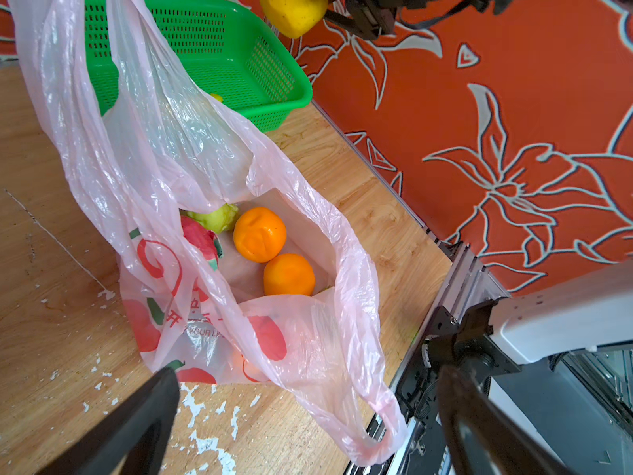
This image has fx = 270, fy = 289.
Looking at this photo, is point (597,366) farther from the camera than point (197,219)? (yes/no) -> yes
